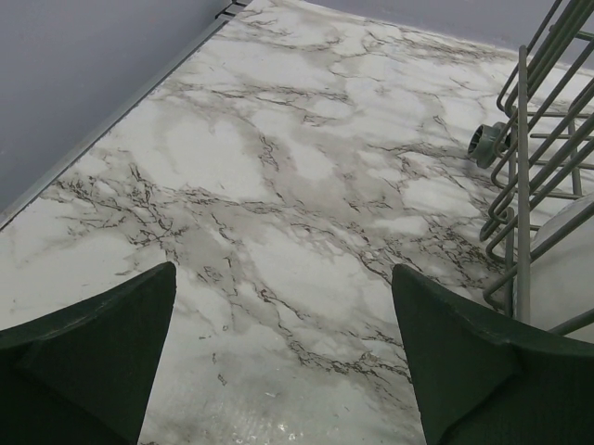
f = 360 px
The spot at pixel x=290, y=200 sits 27 cm from the camera.
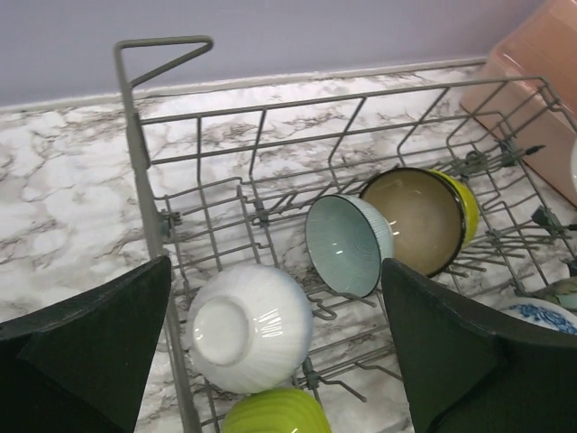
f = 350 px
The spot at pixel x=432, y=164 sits 56 cm from the camera.
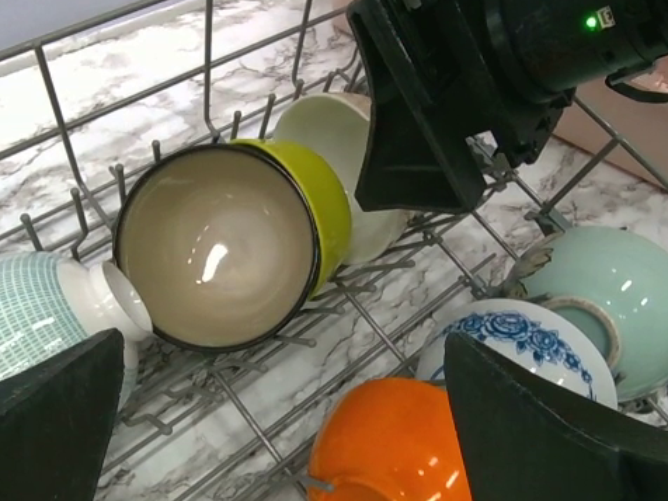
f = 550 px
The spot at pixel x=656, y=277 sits 33 cm from the camera.
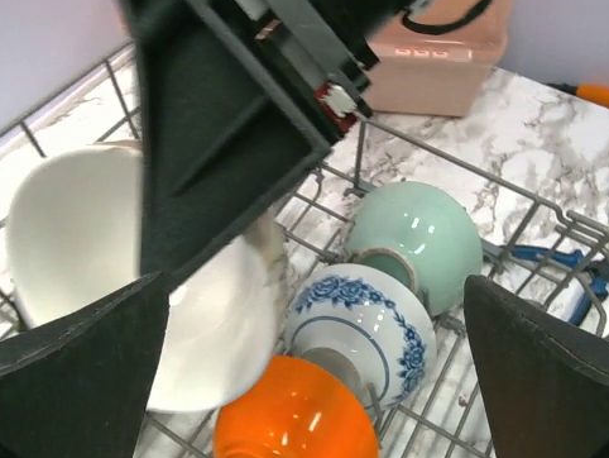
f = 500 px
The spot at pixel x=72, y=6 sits 61 cm from the camera.
